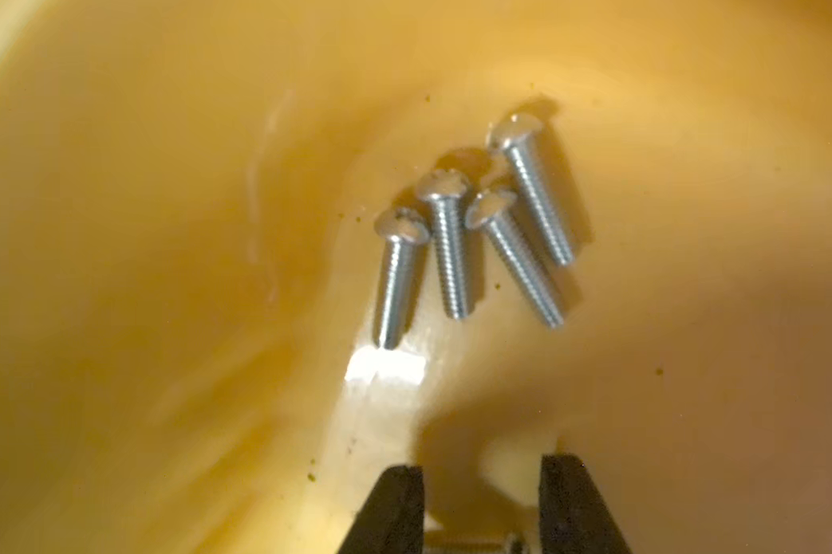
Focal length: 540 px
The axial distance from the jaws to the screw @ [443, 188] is 2 centimetres.
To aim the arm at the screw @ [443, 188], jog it 1 centimetre left and 5 centimetres up.
